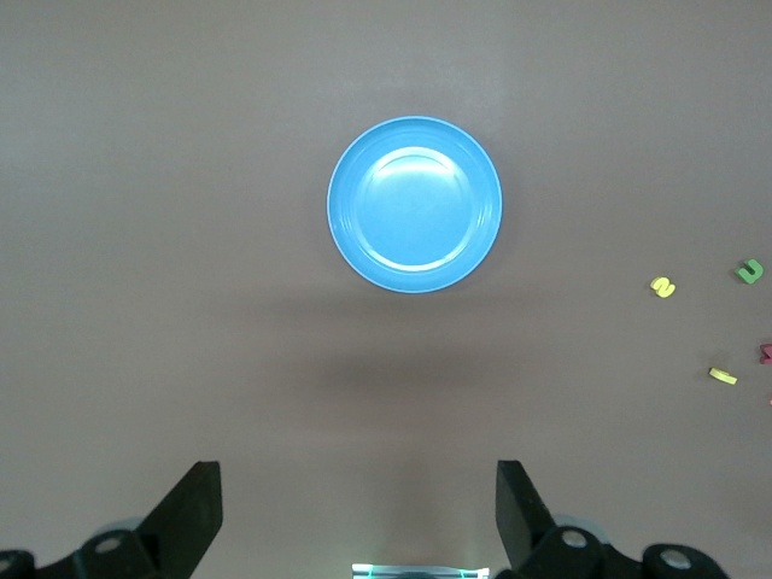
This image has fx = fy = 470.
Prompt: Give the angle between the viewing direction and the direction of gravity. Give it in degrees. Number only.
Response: 12

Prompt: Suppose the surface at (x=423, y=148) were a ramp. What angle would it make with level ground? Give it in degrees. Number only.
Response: 9

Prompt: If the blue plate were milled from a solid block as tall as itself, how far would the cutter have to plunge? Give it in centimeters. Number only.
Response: 1.8

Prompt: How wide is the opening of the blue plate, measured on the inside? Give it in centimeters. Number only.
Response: 18.4

